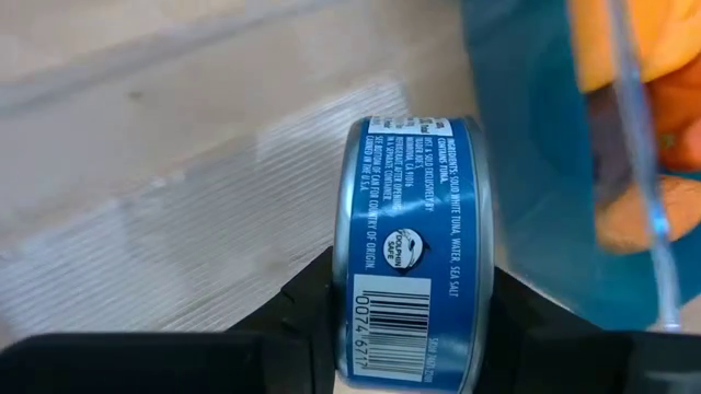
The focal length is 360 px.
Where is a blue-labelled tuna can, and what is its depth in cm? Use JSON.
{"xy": [415, 220], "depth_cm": 7.3}
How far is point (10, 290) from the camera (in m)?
0.145
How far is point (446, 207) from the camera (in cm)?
7.3
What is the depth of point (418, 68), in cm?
20.8
